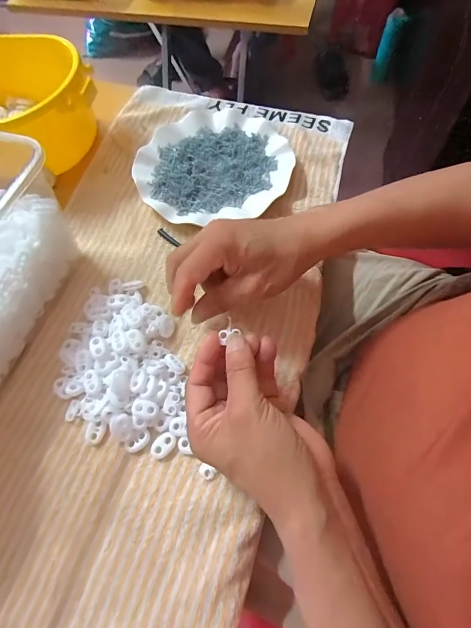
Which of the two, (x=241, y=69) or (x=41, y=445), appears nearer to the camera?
(x=41, y=445)

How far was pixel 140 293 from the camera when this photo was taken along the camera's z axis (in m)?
0.376

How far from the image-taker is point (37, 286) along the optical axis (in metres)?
0.330

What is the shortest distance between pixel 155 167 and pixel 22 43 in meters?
0.232

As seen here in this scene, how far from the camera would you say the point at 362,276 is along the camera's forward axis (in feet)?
1.331

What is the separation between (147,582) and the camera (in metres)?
0.287

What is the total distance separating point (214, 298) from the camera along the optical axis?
0.306 m

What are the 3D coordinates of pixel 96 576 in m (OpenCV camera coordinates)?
(-0.103, 0.190, 0.292)

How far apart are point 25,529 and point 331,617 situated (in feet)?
0.768

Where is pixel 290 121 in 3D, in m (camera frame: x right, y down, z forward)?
(0.075, -0.267, 0.466)

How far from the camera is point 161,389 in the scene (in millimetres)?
327

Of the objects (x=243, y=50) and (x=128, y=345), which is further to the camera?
(x=243, y=50)

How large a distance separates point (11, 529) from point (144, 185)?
34.2 cm

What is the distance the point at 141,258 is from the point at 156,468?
20.4cm

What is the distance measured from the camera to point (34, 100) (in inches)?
18.70

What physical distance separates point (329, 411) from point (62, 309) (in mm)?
297

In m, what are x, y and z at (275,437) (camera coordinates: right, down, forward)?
(0.025, 0.075, 0.238)

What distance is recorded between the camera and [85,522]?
30.4 cm

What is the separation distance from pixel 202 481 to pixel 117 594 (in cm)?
9.1

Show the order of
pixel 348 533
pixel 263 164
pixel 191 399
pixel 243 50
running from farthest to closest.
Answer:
pixel 243 50 → pixel 263 164 → pixel 191 399 → pixel 348 533

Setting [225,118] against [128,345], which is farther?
[225,118]

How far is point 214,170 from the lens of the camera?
0.420 meters

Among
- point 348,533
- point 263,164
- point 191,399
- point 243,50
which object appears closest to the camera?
point 348,533
